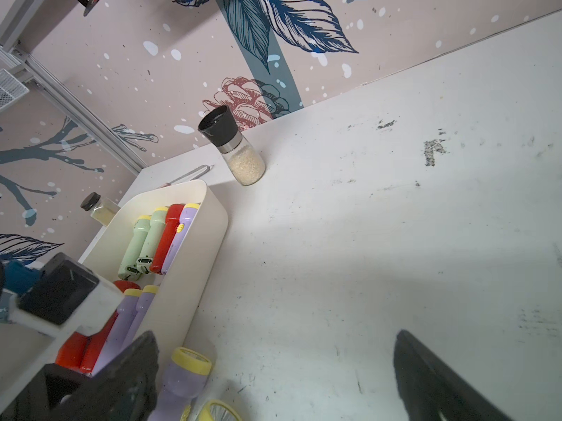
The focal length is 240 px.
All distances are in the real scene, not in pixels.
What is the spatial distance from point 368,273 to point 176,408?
9.19 inches

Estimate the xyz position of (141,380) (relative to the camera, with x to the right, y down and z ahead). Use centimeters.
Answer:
(-5.0, 5.6, 8.3)

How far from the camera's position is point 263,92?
0.573 metres

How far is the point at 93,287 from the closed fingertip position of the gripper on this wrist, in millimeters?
133

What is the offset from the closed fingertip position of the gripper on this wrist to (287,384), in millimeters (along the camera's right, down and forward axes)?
(8, 108, 135)

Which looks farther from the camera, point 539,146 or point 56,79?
point 56,79

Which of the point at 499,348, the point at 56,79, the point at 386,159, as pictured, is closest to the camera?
the point at 499,348

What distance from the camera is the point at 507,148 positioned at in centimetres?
27.0

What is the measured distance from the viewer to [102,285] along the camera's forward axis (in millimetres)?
155

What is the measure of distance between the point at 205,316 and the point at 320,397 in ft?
0.581

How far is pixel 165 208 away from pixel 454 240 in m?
0.463

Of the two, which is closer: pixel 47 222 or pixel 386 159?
pixel 386 159

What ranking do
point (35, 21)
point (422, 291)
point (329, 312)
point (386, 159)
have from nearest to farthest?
point (422, 291)
point (329, 312)
point (386, 159)
point (35, 21)

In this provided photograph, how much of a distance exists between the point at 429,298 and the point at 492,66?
0.349 m

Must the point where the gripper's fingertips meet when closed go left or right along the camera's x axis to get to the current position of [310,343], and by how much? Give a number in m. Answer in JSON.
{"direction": "right", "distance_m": 0.031}

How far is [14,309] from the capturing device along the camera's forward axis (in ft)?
0.411

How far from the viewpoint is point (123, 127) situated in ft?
2.421

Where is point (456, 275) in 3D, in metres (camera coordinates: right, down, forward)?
(0.161, 0.056, 0.222)

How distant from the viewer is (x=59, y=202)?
0.648 m

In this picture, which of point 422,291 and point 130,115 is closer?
point 422,291

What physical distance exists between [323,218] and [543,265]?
20.7 cm

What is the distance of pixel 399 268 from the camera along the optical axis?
0.247 m

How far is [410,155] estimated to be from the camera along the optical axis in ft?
1.064

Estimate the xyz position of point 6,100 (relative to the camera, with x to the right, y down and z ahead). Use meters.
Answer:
(-0.639, -0.239, 0.532)

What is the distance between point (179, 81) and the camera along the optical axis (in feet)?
1.948

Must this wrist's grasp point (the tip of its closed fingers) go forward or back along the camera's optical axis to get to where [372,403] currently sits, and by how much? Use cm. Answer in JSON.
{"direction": "forward", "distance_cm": 10.1}

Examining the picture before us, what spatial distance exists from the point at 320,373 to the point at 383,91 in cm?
43.5
